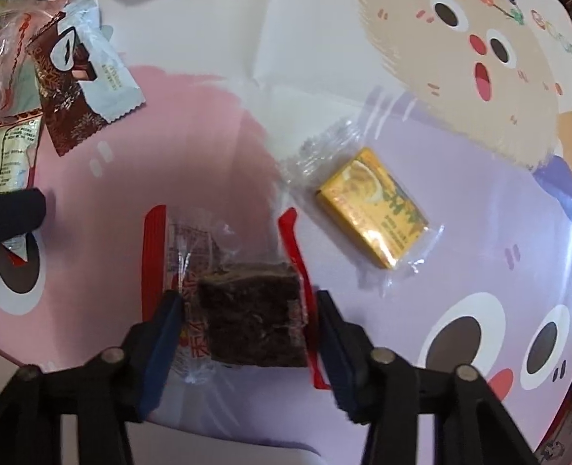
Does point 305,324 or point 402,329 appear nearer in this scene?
point 305,324

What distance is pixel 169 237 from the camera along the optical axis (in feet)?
0.39

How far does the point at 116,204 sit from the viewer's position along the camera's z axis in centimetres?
11.7

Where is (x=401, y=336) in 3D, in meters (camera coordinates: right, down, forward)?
(0.057, 0.050, 0.133)

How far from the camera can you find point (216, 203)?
0.398 ft

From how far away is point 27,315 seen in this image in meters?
0.12

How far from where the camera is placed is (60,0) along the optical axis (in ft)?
0.32

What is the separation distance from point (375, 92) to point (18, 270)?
0.20m

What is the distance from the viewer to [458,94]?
130 millimetres

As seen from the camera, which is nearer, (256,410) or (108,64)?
(108,64)

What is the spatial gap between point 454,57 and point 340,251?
0.417ft

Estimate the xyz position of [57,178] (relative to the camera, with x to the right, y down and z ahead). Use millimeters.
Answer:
(-109, -25, 113)

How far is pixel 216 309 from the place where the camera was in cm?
10.7

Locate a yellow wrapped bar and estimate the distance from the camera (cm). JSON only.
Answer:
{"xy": [374, 207], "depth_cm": 10.8}

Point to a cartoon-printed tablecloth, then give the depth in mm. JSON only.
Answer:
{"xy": [344, 42], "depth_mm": 122}

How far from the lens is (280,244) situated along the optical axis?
0.409 ft

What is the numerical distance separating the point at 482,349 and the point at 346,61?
0.17 meters

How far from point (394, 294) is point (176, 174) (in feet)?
0.36

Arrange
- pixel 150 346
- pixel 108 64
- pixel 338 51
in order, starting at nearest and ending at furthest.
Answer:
pixel 150 346 < pixel 108 64 < pixel 338 51
